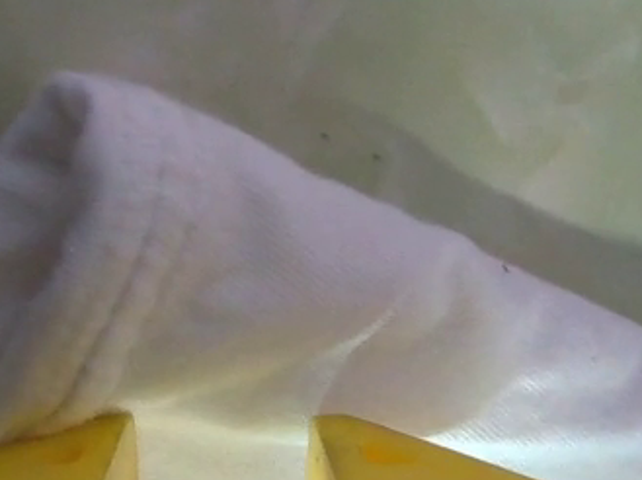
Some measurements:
how much to move the arm left or right and up or down so it lines up with the cloth at (143,262)
Spell it out. Answer: Left one centimetre; up three centimetres
